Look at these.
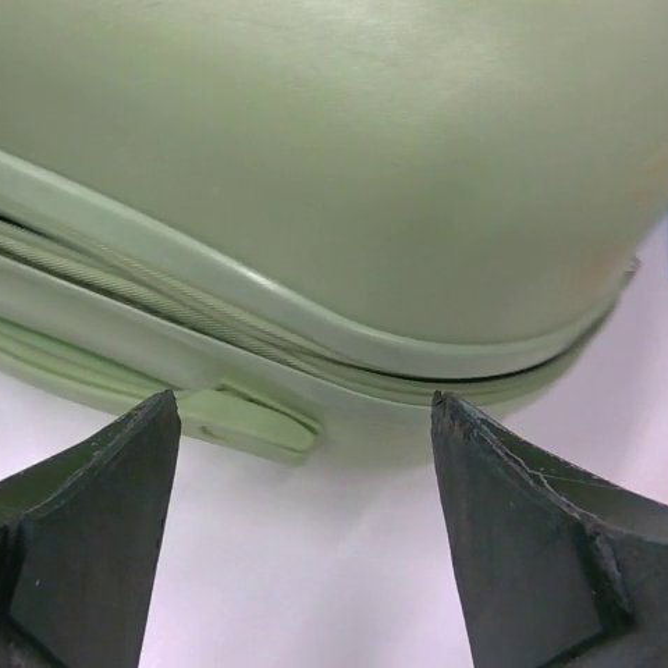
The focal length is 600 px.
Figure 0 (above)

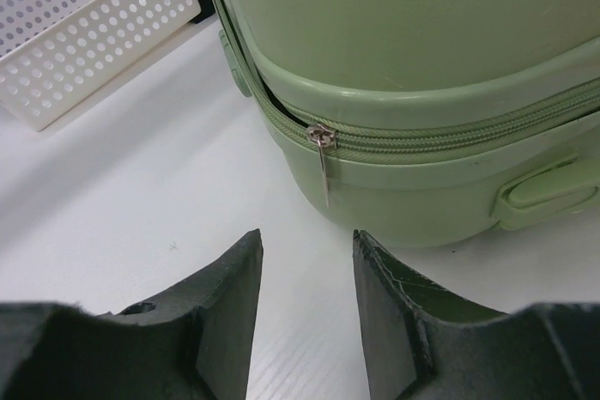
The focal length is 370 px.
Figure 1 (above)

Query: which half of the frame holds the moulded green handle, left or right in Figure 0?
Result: left
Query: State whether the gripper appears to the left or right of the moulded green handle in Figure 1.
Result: left
